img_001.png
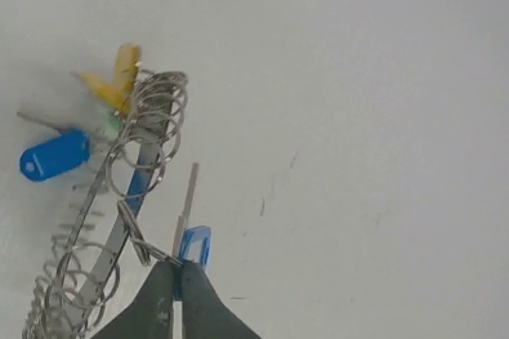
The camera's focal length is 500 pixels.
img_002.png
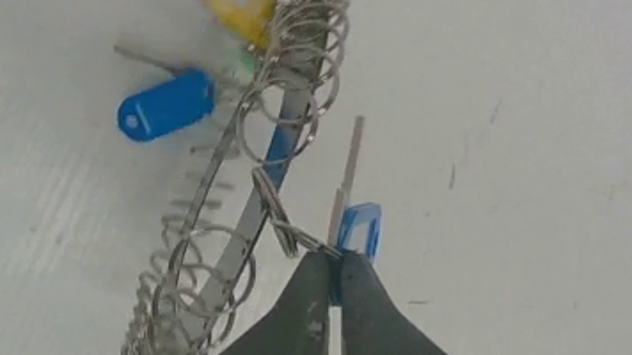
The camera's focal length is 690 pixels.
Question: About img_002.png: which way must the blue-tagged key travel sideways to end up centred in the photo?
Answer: right

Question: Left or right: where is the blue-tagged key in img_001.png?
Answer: left

